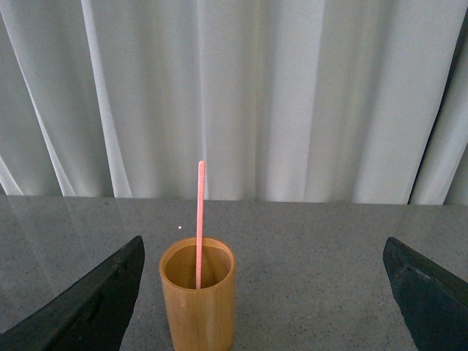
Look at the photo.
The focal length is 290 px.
How far to the left or right of where the gripper is pointing is the upright chopstick? Give it in mm. Leave out the unit. Count left as positive.
=> 47
Give the depth of the upright chopstick relative to the camera. Give it in mm. Leave out the unit.
=> 336
Where do I need to move, side to side and up and down, to be pointing at the holder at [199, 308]? Give it in mm. Leave out the unit. Use signs: + is left and up.
=> [43, -187]
Measured only along the gripper's pointing direction, how far away from the fingertips is the holder? Give it in mm. Leave out the unit.
=> 111
